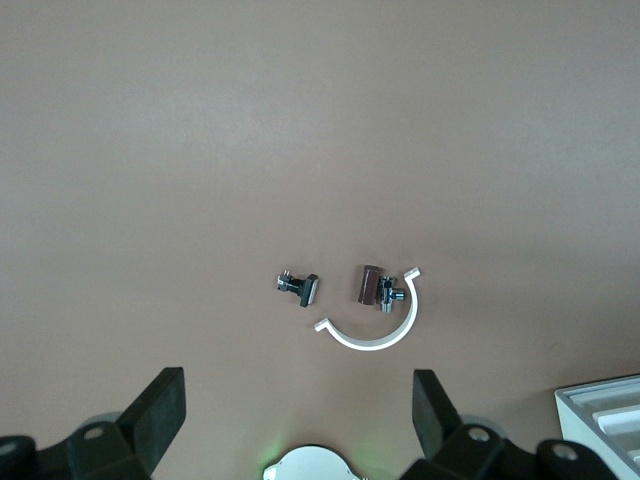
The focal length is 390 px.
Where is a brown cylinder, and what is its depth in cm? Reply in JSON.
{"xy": [372, 274], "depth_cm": 62.8}
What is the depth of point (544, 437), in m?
0.685
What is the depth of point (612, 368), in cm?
65.4
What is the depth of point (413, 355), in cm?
67.3
